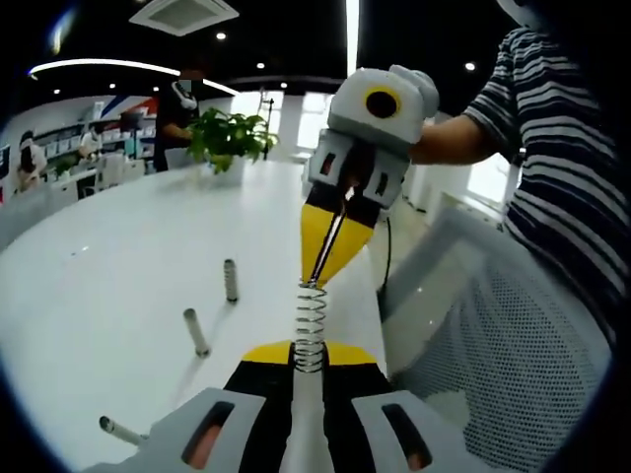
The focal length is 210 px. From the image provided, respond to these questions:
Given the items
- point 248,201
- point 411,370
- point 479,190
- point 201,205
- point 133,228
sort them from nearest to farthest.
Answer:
1. point 411,370
2. point 133,228
3. point 201,205
4. point 248,201
5. point 479,190

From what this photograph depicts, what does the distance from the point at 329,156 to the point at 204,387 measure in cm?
22.4

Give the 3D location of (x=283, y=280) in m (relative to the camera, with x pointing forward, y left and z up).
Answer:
(0.293, 0.043, -0.051)

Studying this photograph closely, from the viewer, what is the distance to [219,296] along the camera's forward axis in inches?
9.48

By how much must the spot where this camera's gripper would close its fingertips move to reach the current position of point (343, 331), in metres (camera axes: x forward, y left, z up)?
(0.105, -0.031, -0.040)

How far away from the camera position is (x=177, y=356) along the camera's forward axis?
0.151 m

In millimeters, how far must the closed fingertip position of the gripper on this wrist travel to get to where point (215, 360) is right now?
118

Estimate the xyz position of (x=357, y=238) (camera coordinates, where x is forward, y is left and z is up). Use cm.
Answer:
(12.8, -2.7, 0.4)

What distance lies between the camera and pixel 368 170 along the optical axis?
159mm

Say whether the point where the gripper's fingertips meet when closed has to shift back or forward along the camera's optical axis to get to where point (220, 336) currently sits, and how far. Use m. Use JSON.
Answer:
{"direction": "forward", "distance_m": 0.072}

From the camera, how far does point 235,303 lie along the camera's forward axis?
0.775ft

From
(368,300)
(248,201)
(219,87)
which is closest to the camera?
(368,300)

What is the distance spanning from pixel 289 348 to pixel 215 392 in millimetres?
49

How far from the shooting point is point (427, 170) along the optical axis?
12.984 ft

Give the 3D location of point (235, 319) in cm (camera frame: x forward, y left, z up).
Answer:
(21.2, 8.8, -8.4)

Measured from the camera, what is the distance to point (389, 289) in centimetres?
29.6

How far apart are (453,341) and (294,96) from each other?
5.260 metres

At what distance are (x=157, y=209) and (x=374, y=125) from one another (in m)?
0.602

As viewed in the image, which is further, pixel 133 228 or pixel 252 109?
pixel 252 109

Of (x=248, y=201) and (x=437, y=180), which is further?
(x=437, y=180)

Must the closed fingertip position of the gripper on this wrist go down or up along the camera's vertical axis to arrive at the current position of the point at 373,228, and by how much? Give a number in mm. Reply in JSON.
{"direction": "up", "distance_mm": 69}

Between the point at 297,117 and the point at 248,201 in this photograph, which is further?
the point at 297,117

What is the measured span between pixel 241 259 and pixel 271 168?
123.9cm

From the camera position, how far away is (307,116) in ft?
13.811

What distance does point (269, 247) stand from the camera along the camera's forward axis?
372mm

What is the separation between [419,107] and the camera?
0.384 ft

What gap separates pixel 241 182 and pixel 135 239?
580 millimetres
